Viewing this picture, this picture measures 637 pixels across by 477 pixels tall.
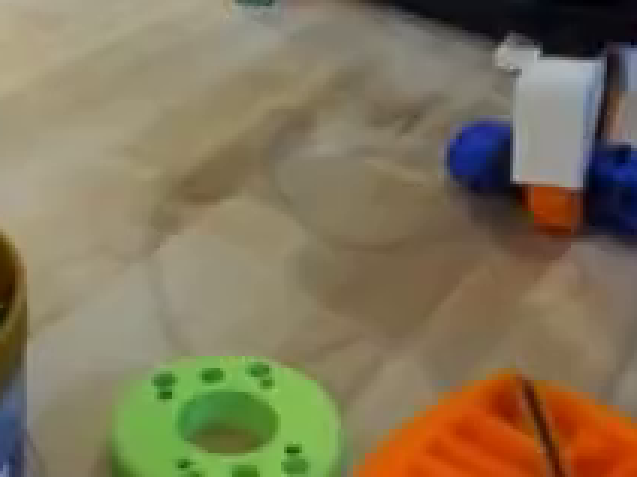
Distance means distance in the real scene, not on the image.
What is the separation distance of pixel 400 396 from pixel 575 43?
191 millimetres

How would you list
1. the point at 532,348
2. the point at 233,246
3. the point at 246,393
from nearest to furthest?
the point at 246,393
the point at 532,348
the point at 233,246

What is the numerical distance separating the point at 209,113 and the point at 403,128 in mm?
120

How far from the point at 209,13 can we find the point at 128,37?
0.079 metres

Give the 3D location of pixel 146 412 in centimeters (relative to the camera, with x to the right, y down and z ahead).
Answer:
(-6.5, 6.6, 40.9)

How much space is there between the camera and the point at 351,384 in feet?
1.529

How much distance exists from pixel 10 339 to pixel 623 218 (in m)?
0.357

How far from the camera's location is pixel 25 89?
2.296ft

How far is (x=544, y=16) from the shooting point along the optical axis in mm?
537

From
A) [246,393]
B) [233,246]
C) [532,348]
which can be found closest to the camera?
[246,393]

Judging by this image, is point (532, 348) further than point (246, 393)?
Yes

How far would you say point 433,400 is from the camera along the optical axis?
46.3cm

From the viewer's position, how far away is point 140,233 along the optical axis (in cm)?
55.8

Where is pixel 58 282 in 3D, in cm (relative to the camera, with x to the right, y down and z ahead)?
(-12.4, 2.1, 51.7)

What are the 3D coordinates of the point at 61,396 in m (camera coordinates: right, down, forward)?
(-0.106, 0.065, 0.444)

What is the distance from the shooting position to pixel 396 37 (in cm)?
82.5

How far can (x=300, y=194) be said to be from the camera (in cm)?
60.9

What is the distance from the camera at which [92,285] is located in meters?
0.516

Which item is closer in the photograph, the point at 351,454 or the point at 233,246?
the point at 351,454

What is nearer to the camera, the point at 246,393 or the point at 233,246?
the point at 246,393

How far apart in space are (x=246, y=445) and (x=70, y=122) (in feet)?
1.022

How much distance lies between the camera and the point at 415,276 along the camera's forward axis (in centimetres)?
54.5

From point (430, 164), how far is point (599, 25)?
147 millimetres
